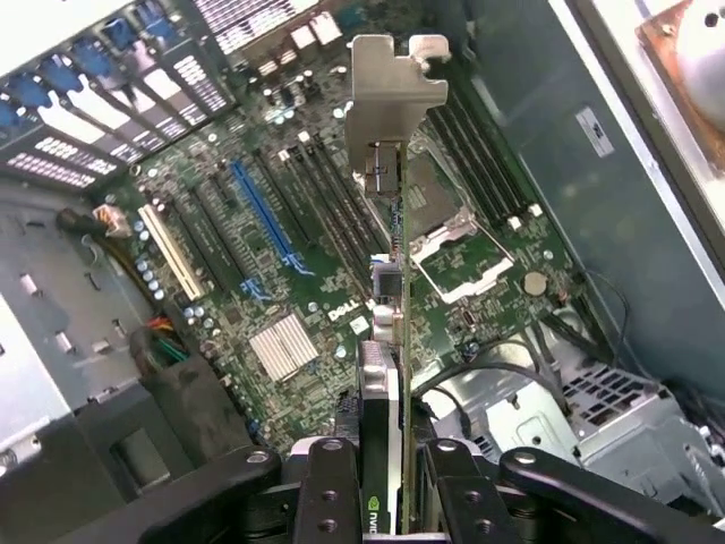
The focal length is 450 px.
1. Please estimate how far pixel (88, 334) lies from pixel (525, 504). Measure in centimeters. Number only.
27.8
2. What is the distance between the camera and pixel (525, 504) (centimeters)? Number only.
9.5
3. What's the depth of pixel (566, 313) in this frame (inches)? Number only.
15.6
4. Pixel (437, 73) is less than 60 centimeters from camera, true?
yes
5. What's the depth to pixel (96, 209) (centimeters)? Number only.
35.0
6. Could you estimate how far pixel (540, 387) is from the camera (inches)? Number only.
11.8
